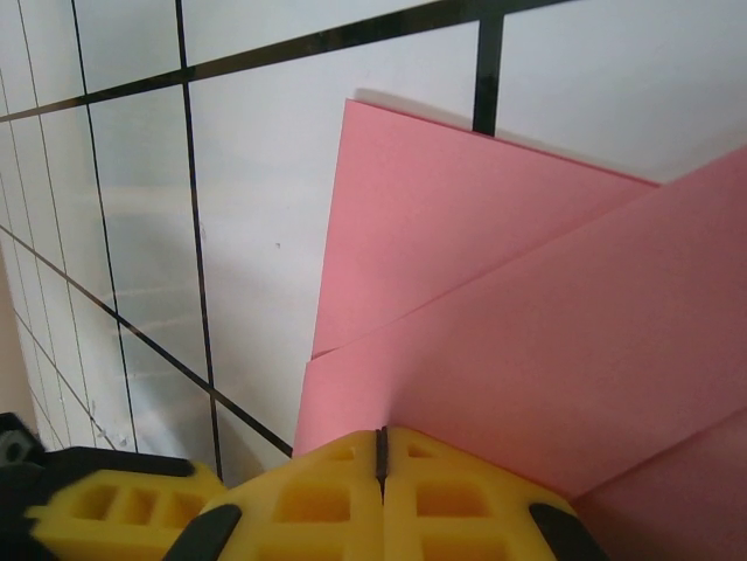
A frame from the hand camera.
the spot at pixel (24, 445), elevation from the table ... 2.0 in.
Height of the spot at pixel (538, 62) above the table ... 0.0 in.
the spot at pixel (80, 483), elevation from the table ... 1.7 in.
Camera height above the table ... 2.4 in.
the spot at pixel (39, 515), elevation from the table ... 2.1 in.
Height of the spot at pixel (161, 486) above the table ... 1.0 in.
